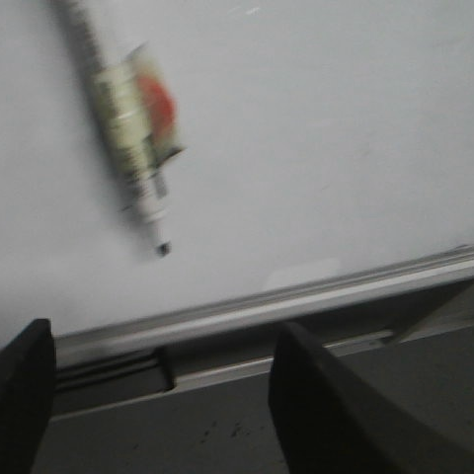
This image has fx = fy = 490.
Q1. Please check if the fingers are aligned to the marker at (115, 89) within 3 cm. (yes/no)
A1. no

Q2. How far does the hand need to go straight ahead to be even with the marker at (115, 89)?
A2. about 3 in

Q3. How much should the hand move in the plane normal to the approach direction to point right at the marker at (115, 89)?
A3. 1 in left, 2 in up

